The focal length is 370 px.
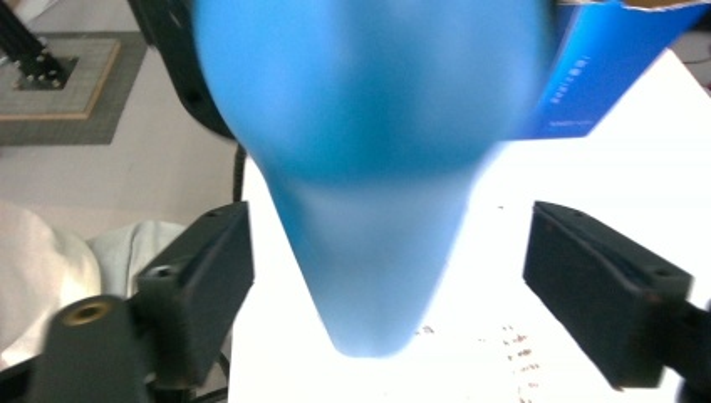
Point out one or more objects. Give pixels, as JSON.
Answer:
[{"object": "bottle", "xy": [369, 168]}]

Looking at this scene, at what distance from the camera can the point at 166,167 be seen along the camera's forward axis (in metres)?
1.18

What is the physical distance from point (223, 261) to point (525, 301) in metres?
0.30

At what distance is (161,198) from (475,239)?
3.446 feet

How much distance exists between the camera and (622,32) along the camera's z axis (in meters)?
0.29

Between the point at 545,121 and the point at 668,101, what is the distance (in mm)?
204

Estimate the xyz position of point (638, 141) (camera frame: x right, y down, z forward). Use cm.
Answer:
(31.9, -6.8, 40.5)

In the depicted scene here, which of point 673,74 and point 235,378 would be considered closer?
point 235,378

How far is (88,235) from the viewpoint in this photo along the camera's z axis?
3.465 feet

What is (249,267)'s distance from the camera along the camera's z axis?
0.10 meters

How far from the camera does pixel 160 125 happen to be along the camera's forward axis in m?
1.27

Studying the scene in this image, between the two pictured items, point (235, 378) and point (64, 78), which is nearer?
point (235, 378)

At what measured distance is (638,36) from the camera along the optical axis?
0.960 ft

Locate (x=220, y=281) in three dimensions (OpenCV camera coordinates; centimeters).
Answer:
(-3.0, 1.7, 8.1)

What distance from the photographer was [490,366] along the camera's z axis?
0.29 m

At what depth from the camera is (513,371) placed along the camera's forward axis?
0.932 feet

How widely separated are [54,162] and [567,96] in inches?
57.81
